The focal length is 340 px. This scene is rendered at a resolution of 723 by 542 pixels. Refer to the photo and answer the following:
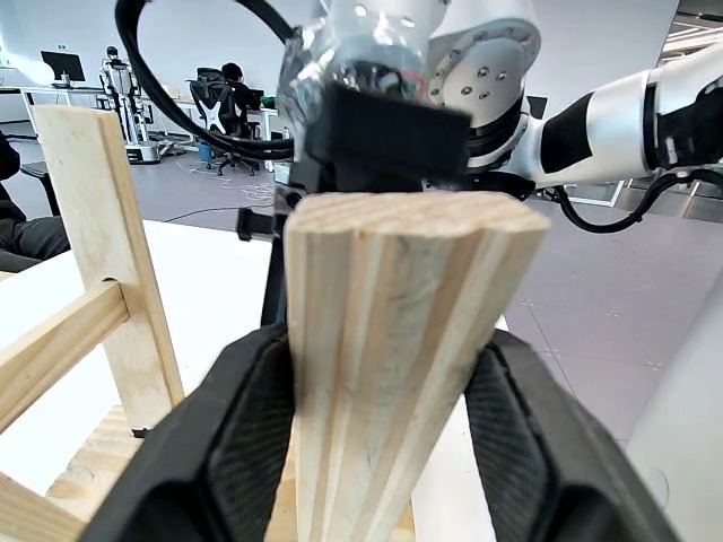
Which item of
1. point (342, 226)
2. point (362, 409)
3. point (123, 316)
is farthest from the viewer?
point (123, 316)

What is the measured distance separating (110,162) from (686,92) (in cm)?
32.8

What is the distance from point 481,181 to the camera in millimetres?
309

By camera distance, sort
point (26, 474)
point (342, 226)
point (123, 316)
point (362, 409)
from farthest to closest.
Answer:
point (26, 474) > point (123, 316) > point (362, 409) > point (342, 226)

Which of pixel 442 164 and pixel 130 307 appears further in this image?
pixel 130 307

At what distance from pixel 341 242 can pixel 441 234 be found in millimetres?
18

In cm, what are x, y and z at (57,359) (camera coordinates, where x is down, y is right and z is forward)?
(2.6, -13.6, 14.7)

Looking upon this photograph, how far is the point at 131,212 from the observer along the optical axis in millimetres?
166

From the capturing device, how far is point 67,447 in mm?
268

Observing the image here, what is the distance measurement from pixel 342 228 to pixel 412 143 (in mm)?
51

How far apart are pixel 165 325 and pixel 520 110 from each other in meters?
0.27

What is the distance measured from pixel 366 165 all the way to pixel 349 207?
0.04 metres

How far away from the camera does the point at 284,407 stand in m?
0.08

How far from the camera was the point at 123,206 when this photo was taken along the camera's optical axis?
162 mm

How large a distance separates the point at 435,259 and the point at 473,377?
0.03 meters

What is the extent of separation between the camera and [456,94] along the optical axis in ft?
0.67

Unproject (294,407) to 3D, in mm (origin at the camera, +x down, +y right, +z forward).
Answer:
(27, -20, 86)

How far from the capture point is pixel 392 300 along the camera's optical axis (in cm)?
6.8

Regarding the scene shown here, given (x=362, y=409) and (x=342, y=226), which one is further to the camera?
(x=362, y=409)

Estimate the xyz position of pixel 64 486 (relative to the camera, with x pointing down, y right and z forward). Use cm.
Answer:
(13.3, -21.9, 23.9)

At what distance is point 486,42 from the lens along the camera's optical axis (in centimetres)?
17.3

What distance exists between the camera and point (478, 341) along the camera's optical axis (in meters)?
0.07
